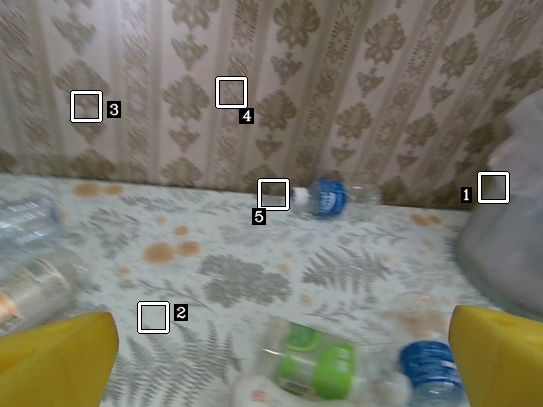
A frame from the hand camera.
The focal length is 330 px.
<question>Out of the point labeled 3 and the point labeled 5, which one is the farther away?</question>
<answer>the point labeled 5</answer>
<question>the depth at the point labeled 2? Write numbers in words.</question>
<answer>thirty-eight centimetres</answer>
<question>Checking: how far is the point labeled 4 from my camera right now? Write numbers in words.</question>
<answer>fifty-one centimetres</answer>
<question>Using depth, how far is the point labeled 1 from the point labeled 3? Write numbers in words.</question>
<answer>sixty-seven centimetres</answer>
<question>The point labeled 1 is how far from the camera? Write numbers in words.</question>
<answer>fifty-seven centimetres</answer>
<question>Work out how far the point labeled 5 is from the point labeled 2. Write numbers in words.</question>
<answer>thirty-three centimetres</answer>
